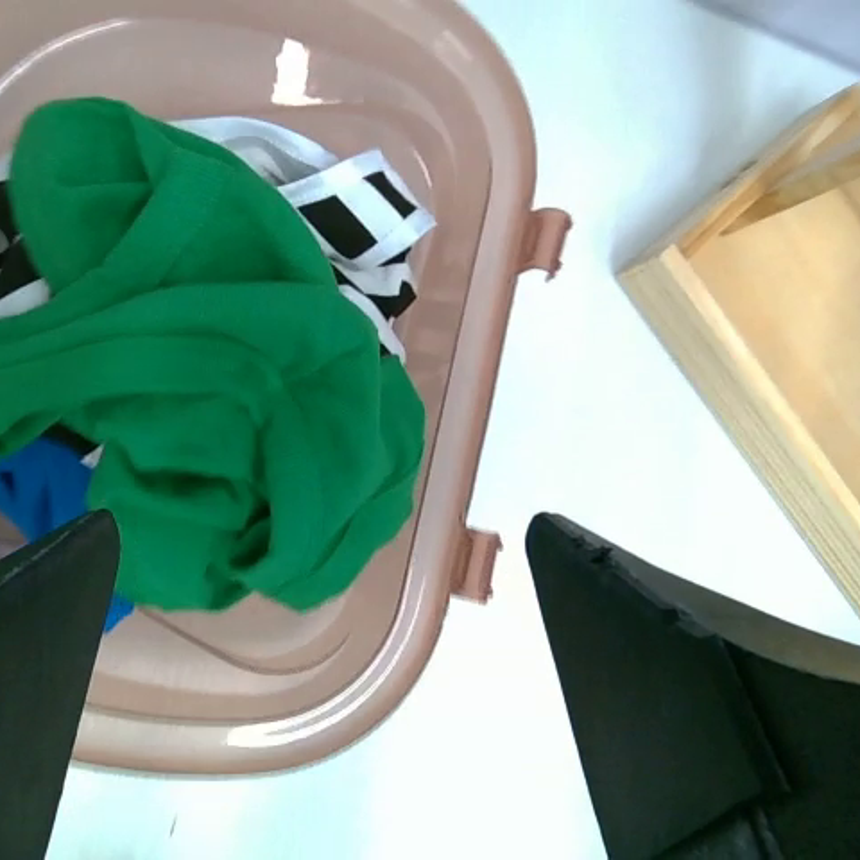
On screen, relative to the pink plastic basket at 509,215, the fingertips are lower.
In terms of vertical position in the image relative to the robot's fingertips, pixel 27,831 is further down.
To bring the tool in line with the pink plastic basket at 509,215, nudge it right.
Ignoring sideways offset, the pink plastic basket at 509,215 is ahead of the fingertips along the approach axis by 0.261 metres.
